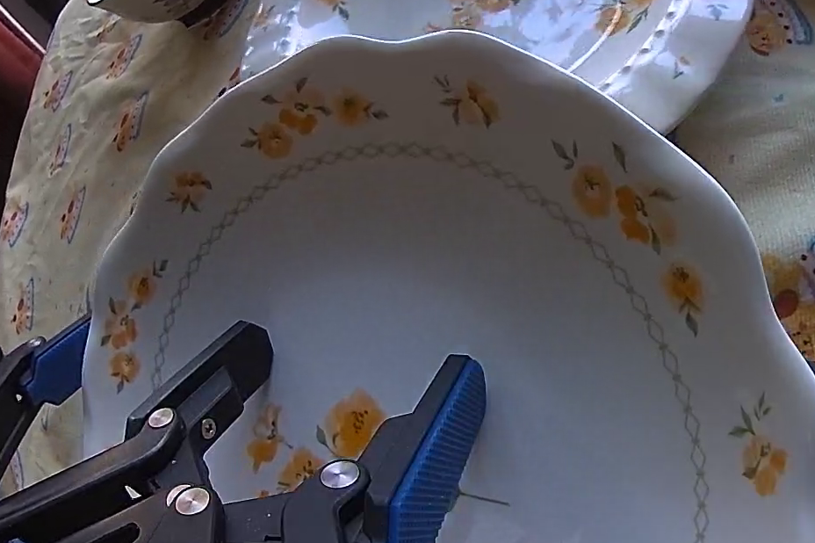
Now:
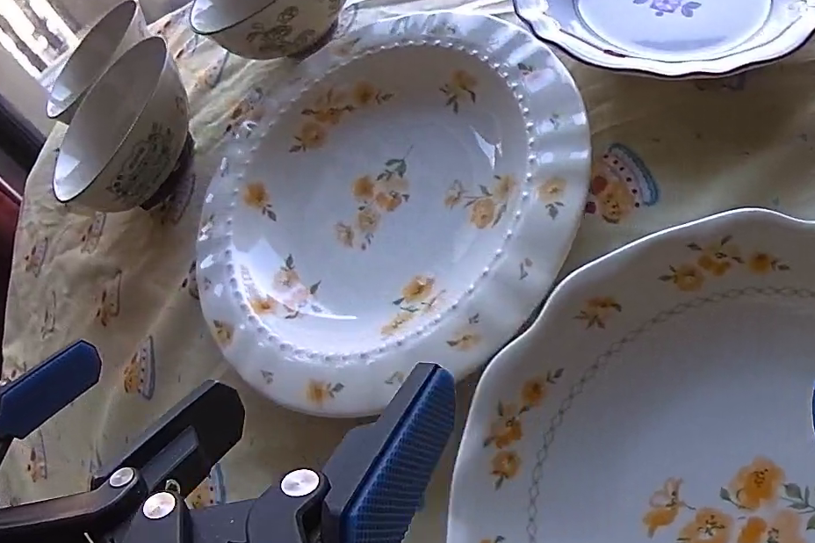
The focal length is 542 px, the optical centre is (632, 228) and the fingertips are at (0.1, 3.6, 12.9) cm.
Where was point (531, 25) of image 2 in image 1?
out of view
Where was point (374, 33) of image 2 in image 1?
out of view
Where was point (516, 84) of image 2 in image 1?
out of view
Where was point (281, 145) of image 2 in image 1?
out of view
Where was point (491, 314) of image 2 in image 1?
[636, 107]
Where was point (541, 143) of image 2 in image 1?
out of view
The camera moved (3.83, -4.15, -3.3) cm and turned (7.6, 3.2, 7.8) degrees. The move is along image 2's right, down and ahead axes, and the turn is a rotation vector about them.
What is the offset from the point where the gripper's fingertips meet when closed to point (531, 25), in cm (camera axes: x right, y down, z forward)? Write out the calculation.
In image 1: out of view, so can't triangulate
Depth: about 24.5 cm
Right of the camera: about -4.8 cm
Down from the camera: about -9.8 cm
From the fingertips = (right, down, depth) - fingertips = (-4.8, -9.8, 24.5) - (0.1, 3.6, 12.9) = (-4.9, -13.4, 11.6) cm
Between the fingers? no
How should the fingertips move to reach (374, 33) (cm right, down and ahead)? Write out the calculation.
In image 1: out of view, so can't triangulate
Depth: about 25.4 cm
Right of the camera: about -13.8 cm
Down from the camera: about -10.5 cm
From the fingertips = (right, down, depth) - fingertips = (-13.8, -10.5, 25.4) - (0.1, 3.6, 12.9) = (-13.9, -14.1, 12.5) cm
Between the fingers? no
